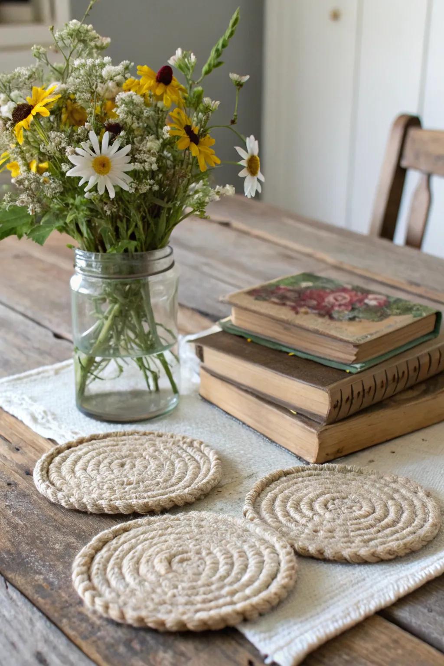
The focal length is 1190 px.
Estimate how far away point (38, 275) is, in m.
1.063
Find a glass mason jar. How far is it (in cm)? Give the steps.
Position in the image: (125, 334)
Edge pixels: (124, 254), (128, 421)
Size in the image = sqrt((128 - 124)^2 + (421 - 254)^2) = 167 px
Physical size ≈ 11.0 cm
Depth = focal length * physical size / size in the image = 1190 * 11.0 / 167 = 78.4 cm
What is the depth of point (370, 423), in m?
0.753
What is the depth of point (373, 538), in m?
0.653
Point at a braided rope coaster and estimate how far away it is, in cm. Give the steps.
Position in the image: (184, 571)
Edge pixels: (73, 575), (294, 569)
Size in the image = sqrt((294 - 73)^2 + (575 - 569)^2) = 221 px
Physical size ≈ 11.7 cm
Depth = focal length * physical size / size in the image = 1190 * 11.7 / 221 = 63.0 cm
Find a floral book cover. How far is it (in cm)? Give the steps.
Position in the image: (329, 307)
Edge pixels: (223, 299), (435, 313)
Size in the image = sqrt((435 - 223)^2 + (313 - 299)^2) = 212 px
Physical size ≈ 14.3 cm
Depth = focal length * physical size / size in the image = 1190 * 14.3 / 212 = 80.3 cm
